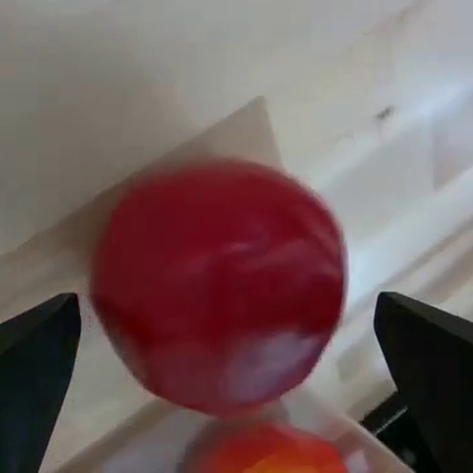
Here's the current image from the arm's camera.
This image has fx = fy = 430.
| distance camera to the red fruit at (218, 264) | 9.1 centimeters |
| wrist image vertical delta from the tool axis to the red fruit at (218, 264) | up 1.9 centimeters |
| the red fruit at (218, 264) left/right from fingers | left 0.4 centimeters |
